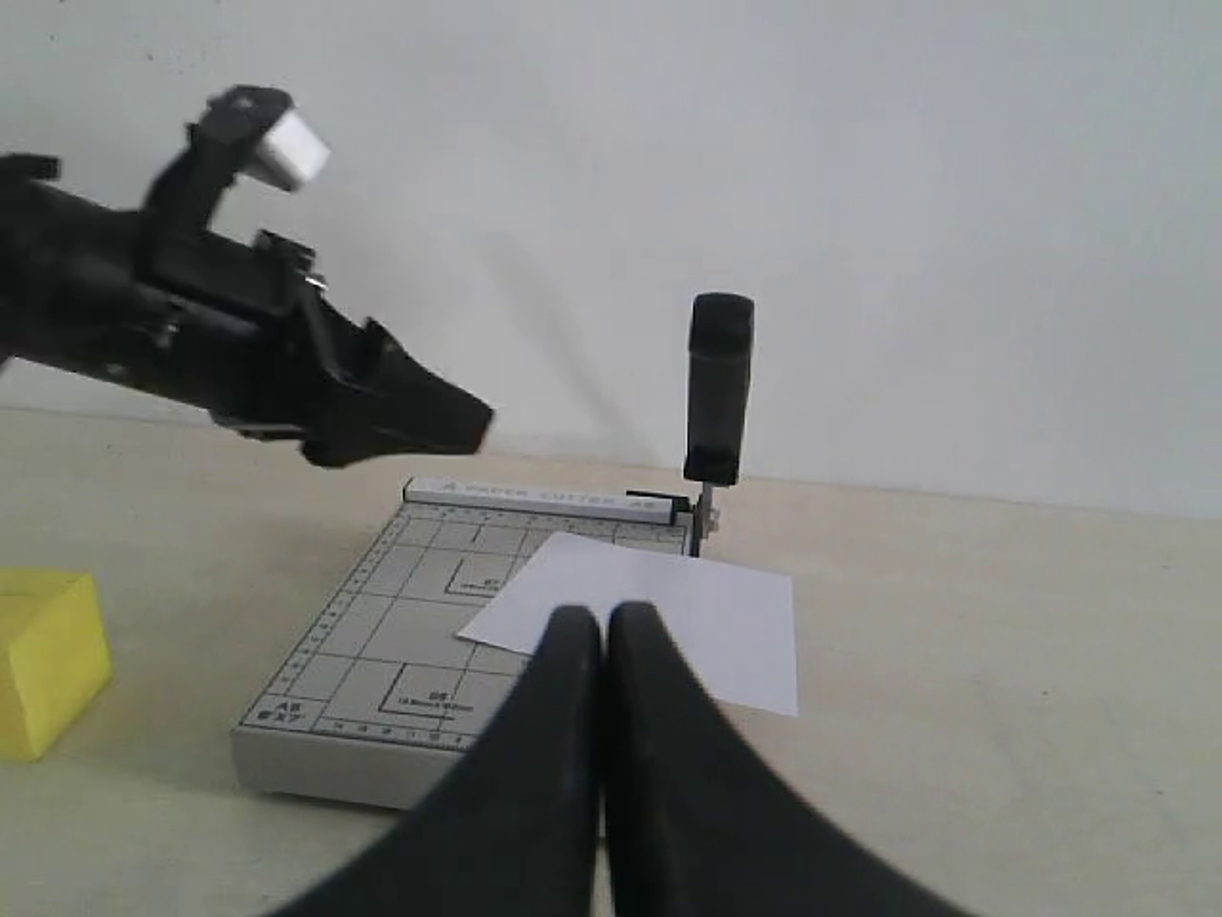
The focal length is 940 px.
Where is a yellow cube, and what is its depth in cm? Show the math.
Location: (52, 639)
Edges: (56, 570), (56, 738)
Apparent size = 738 - 570 = 168 px
True size: about 7.6 cm
Depth = focal length * true size / apparent size = 940 * 7.6 / 168 = 42.5 cm
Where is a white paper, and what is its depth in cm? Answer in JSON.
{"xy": [728, 612], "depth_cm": 47.1}
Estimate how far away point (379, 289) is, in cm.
70.2
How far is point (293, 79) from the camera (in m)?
0.65
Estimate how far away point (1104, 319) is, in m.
0.62
